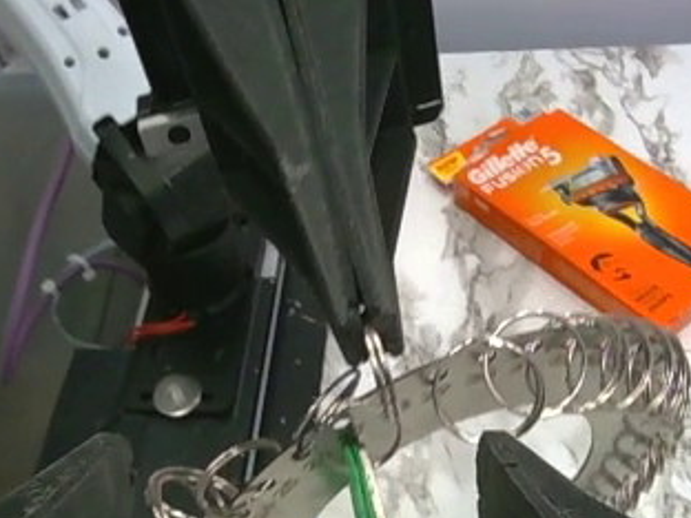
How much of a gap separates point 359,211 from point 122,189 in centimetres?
32.5

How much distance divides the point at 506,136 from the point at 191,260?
25.1cm

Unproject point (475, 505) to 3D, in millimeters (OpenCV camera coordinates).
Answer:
(70, 133, 457)

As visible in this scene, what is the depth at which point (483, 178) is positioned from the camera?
594mm

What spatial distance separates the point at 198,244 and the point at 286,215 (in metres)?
0.333

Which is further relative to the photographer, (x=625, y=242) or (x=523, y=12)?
(x=523, y=12)

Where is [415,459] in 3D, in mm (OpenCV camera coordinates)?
(39, 113, 481)

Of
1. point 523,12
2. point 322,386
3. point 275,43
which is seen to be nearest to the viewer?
point 275,43

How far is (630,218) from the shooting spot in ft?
1.818

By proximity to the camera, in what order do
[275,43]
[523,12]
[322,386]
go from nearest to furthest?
[275,43] → [322,386] → [523,12]

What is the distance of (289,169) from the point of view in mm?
168

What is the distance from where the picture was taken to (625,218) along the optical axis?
1.820 feet

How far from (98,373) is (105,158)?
0.151 m

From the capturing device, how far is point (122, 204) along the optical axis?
1.546 ft

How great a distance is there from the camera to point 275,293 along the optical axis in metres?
0.576

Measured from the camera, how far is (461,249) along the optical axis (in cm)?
58.3

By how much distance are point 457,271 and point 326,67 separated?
0.411 metres

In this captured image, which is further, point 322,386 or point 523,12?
point 523,12

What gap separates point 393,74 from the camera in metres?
0.212

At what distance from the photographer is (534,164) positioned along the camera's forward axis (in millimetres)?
598

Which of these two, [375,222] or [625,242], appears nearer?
[375,222]

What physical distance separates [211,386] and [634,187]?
0.300m

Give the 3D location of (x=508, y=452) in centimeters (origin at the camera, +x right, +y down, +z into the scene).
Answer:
(2.4, 2.9, 12.8)
